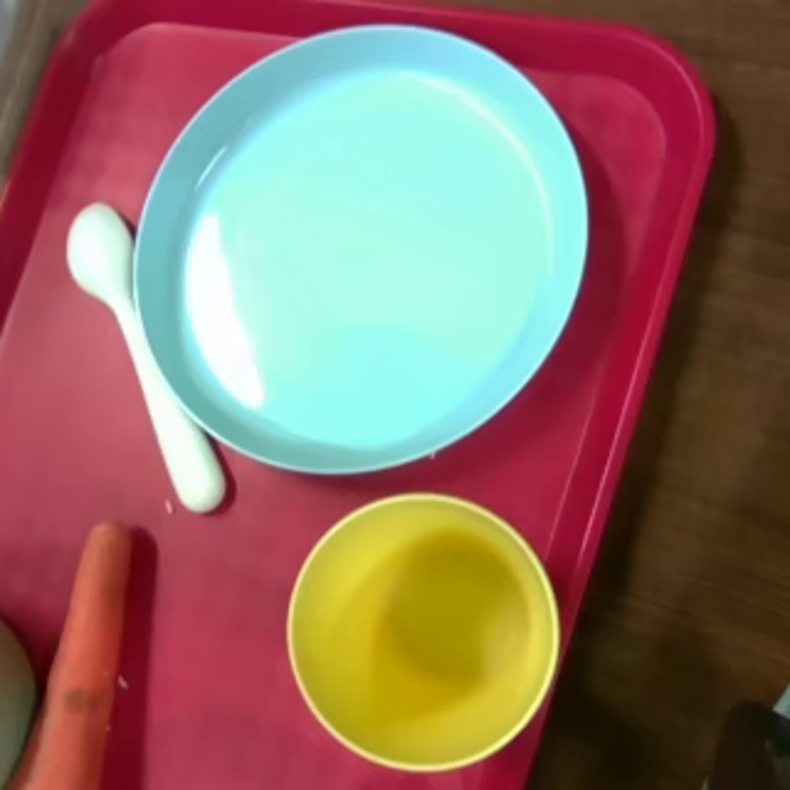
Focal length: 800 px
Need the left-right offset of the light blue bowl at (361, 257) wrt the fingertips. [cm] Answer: 1.2 centimetres right
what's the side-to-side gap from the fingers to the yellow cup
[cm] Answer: 3.3 centimetres right
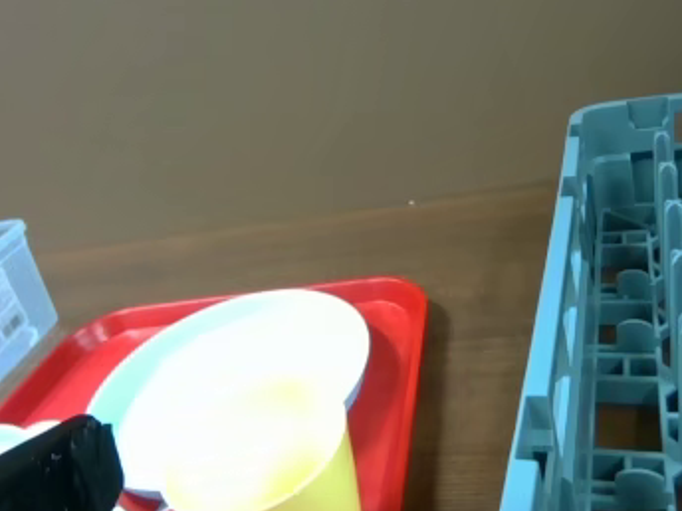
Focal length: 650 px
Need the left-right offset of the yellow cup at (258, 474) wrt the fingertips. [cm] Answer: 7.3 centimetres left
